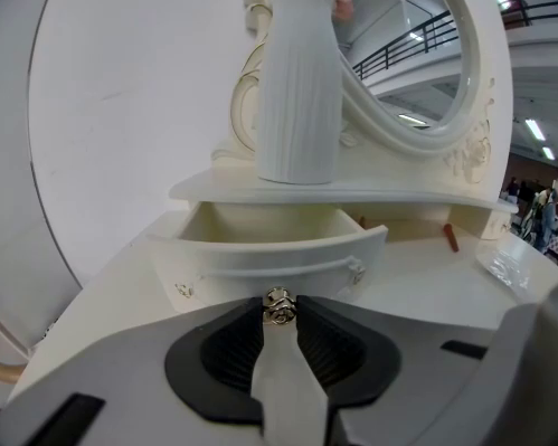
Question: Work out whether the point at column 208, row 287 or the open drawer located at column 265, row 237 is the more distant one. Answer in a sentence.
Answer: Measured from the camera, the farther of the point at column 208, row 287 and the open drawer located at column 265, row 237 is the open drawer located at column 265, row 237.

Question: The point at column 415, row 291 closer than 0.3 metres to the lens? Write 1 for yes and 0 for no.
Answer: 1

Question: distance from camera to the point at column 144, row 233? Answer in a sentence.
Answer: In camera coordinates, the point at column 144, row 233 has a depth of 23.7 centimetres.

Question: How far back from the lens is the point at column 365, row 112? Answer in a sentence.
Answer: The camera sees the point at column 365, row 112 at a depth of 21.4 centimetres.

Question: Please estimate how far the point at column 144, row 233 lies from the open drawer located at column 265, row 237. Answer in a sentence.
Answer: The real-world distance between the point at column 144, row 233 and the open drawer located at column 265, row 237 is approximately 21.7 centimetres.

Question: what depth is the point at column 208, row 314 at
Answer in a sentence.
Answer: The distance between the lens and the point at column 208, row 314 is 8.0 centimetres.

